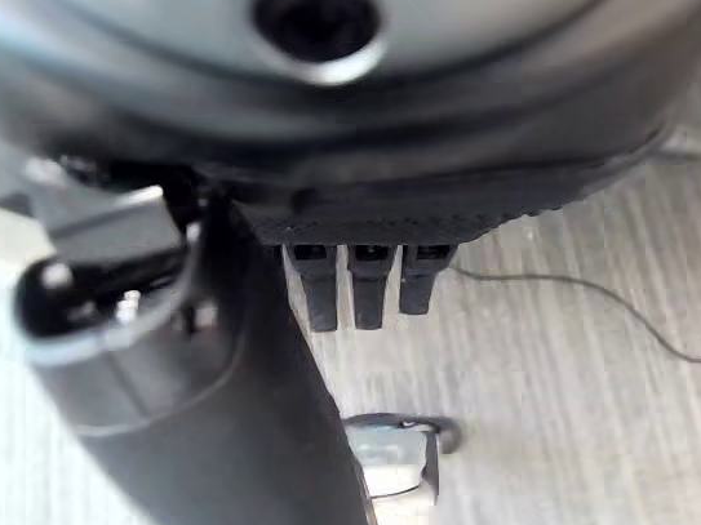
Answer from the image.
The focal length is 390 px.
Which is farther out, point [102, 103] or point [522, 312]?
Point [522, 312].

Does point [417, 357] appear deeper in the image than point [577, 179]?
Yes.

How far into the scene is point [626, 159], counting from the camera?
7.2 cm.

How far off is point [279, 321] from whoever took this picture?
6.5 cm.

